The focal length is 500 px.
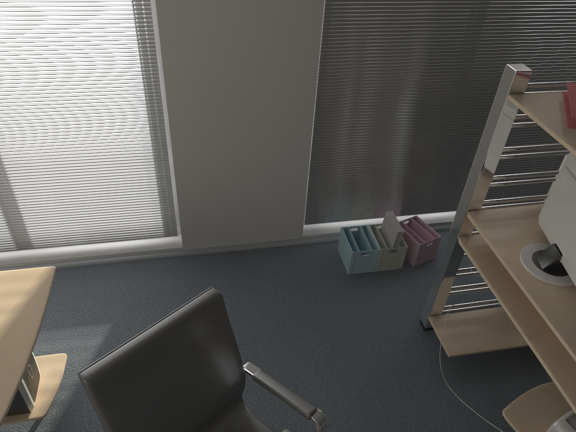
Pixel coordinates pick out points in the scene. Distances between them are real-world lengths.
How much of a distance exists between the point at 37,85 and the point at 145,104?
521mm

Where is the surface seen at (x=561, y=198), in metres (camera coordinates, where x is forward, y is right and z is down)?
(2.01, 1.10, -0.07)

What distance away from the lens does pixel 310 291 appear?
3067 mm

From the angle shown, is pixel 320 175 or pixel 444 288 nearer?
pixel 444 288

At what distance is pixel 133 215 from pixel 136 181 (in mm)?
250

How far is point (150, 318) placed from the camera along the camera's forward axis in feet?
9.33

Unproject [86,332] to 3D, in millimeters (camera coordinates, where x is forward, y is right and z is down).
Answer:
(2746, -1110, 643)

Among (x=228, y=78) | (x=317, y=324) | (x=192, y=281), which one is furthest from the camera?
(x=192, y=281)

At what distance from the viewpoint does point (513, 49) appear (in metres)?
2.89

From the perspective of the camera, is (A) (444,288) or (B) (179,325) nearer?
(B) (179,325)

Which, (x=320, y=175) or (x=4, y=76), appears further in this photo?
(x=320, y=175)

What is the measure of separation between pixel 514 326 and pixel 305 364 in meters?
1.18

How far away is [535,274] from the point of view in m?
1.99

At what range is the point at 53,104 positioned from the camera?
254cm

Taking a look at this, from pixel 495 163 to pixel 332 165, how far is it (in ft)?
3.85

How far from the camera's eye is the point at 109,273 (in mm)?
3098

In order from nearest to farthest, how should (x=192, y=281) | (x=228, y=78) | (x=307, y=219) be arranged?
1. (x=228, y=78)
2. (x=192, y=281)
3. (x=307, y=219)

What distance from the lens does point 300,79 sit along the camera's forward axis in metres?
2.66

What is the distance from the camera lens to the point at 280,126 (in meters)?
2.82

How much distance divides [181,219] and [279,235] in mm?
662

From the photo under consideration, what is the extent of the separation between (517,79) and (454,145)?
135 centimetres

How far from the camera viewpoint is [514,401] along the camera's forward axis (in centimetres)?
224

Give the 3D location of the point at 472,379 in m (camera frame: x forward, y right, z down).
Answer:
(2.64, 0.98, 0.87)
